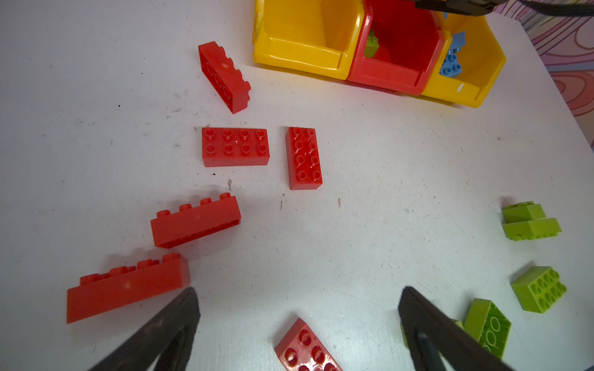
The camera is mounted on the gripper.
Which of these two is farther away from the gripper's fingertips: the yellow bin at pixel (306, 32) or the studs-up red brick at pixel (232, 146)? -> The yellow bin
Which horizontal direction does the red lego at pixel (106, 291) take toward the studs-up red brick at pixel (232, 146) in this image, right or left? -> Right
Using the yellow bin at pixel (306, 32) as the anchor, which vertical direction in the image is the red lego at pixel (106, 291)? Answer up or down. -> Down
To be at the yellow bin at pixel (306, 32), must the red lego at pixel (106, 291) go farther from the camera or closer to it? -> Farther
